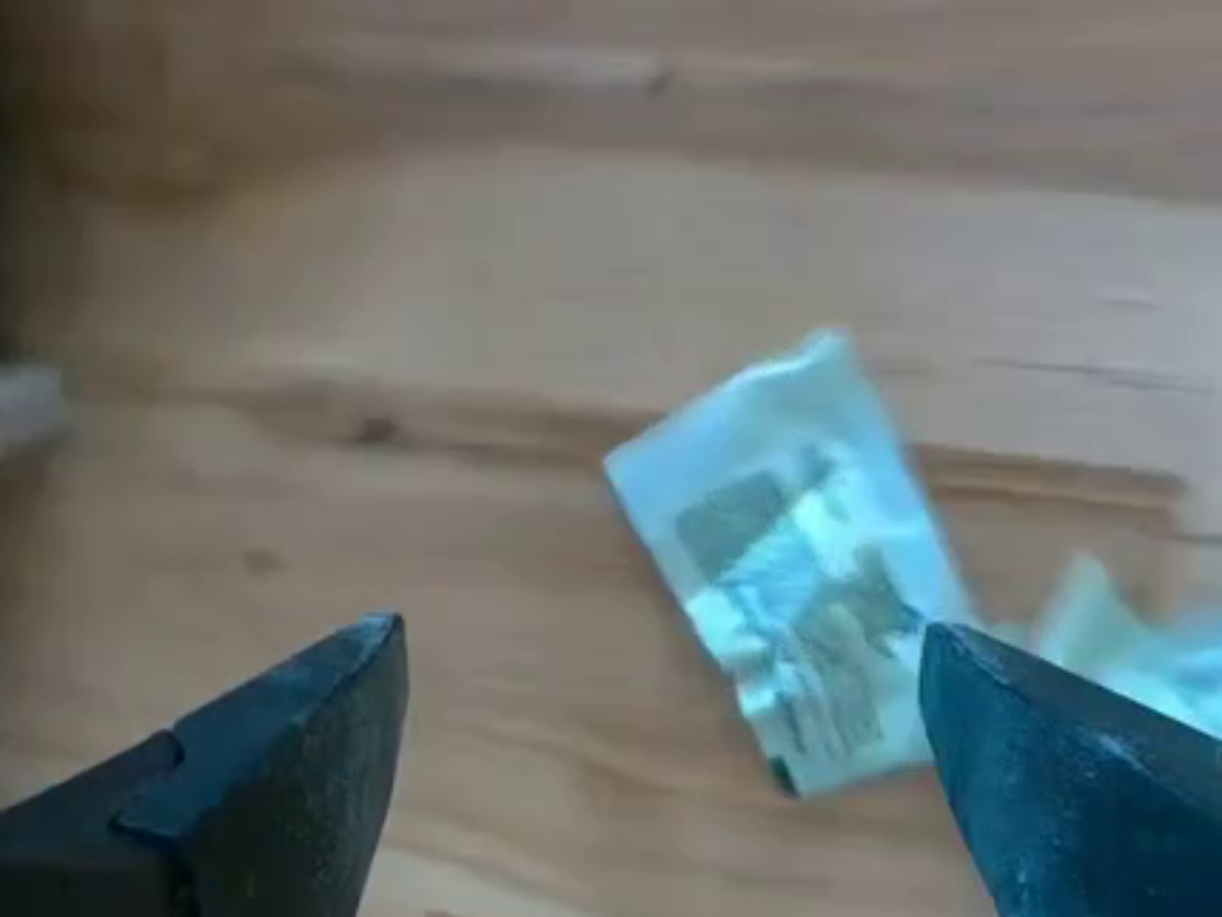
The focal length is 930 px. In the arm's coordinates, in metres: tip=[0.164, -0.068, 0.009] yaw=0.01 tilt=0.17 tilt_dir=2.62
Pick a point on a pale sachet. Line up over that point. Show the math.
Pale sachet: pixel (764, 485)
Where the gripper would land: (685, 606)
Offset right in the picture ≈ 0.010 m
Offset up in the picture ≈ 0.018 m
Picture right, in the arm's axes = (cos(yaw), sin(yaw)) = (cos(0.01), sin(0.01)) = (1.000, 0.010)
Picture up, in the arm's axes = (-sin(yaw), cos(yaw)) = (-0.010, 1.000)
Move = offset right · picture right + offset up · picture up = 0.010 · (1.000, 0.010) + 0.018 · (-0.010, 1.000) = (0.010, 0.018) m
New position = tip + move = (0.164, -0.068) + (0.010, 0.018) = (0.174, -0.050) m
Length of the move = √(0.010² + 0.018²) = 0.021 m
Lined up already (within 0.02 m)? 0.021 ≥ 0.02, so no
